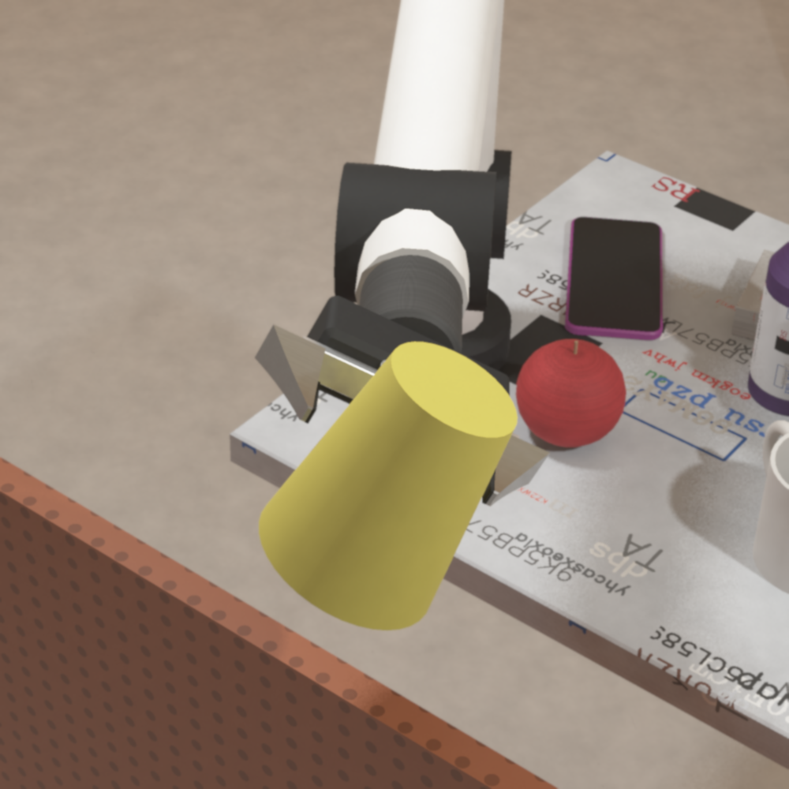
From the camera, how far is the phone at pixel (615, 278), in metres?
1.57
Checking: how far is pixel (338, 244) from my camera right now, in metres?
1.07
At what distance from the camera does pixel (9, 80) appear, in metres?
3.51
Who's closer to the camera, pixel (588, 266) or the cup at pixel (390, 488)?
cup at pixel (390, 488)
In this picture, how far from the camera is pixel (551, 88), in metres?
3.54
